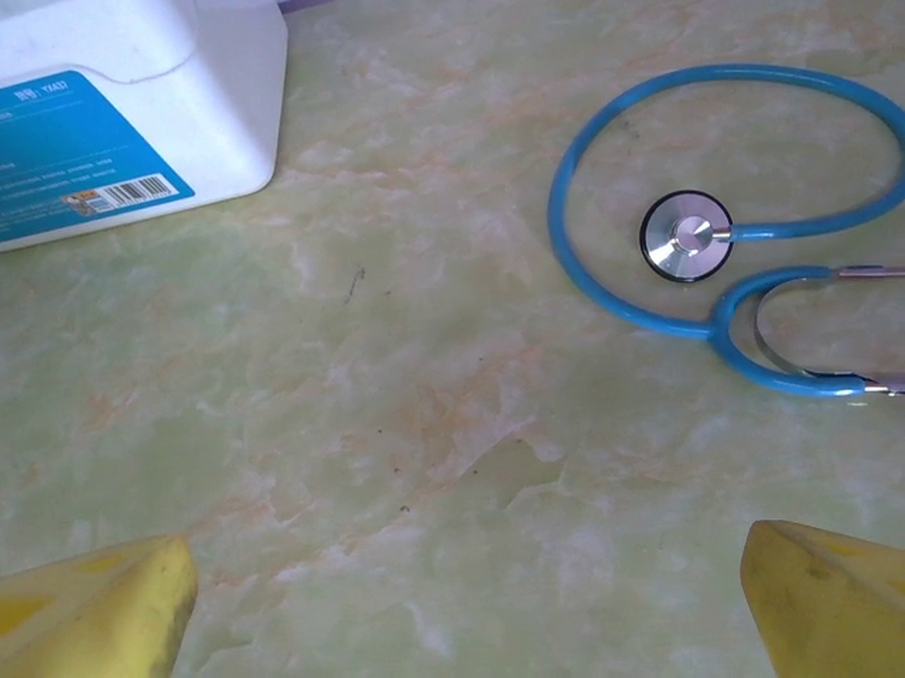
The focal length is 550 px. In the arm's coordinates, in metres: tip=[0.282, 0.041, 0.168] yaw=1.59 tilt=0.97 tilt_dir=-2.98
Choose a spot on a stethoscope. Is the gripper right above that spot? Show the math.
Stethoscope: pixel (689, 233)
Where the gripper would land: (547, 610)
Gap right in the image ≈ 0.087 m
Gap up in the image ≈ 0.161 m
Image right, in the arm's axes = (cos(yaw), sin(yaw)) = (cos(1.59), sin(1.59)) = (-0.019, 1.000)
Image up, in the arm's axes = (-sin(yaw), cos(yaw)) = (-1.000, -0.019)
Move = gap right × image right + gap up × image up = 0.087 × (-0.019, 1.000) + 0.161 × (-1.000, -0.019) = (-0.163, 0.084) m
Target = tip + move = (0.282, 0.041) + (-0.163, 0.084) = (0.119, 0.125) m
Distance to move = √((-0.163)² + 0.084²) = 0.183 m
Lined up (within 0.02 m)? 0.183 ≥ 0.02, so no
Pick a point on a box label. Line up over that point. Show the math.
Box label: pixel (77, 165)
Where the gripper would land: (547, 610)
Gap right in the image ≈ -0.250 m
Gap up in the image ≈ 0.244 m
Image right, in the arm's axes = (cos(yaw), sin(yaw)) = (cos(1.59), sin(1.59)) = (-0.019, 1.000)
Image up, in the arm's axes = (-sin(yaw), cos(yaw)) = (-1.000, -0.019)
Move = gap right × image right + gap up × image up = -0.250 × (-0.019, 1.000) + 0.244 × (-1.000, -0.019) = (-0.239, -0.255) m
Target = tip + move = (0.282, 0.041) + (-0.239, -0.255) = (0.043, -0.214) m
Distance to move = √((-0.239)² + (-0.255)²) = 0.349 m
Lined up to begin with (within 0.02 m)? 0.349 ≥ 0.02, so no
